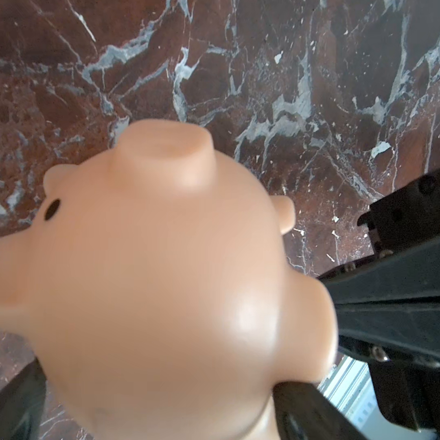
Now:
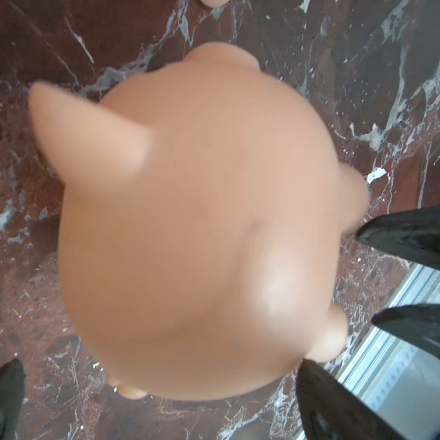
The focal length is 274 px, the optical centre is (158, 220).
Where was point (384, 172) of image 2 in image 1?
[388, 146]
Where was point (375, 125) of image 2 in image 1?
[378, 98]
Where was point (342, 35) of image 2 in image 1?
[342, 6]
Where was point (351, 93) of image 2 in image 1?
[353, 66]
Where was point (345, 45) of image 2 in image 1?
[345, 16]
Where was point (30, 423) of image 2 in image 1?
[47, 403]
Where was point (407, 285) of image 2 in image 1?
hidden
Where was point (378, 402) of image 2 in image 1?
hidden
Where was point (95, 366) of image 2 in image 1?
hidden
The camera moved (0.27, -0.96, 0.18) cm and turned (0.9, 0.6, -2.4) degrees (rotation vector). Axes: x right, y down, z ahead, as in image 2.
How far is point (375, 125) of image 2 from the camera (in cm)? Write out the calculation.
In image 1: (378, 98)
Lens distortion: small, but non-square pixels can throw off triangulation
Estimated depth ≈ 23.3 cm
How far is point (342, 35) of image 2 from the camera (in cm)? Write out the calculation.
In image 1: (342, 6)
Lens distortion: small, but non-square pixels can throw off triangulation
Estimated depth ≈ 19.5 cm
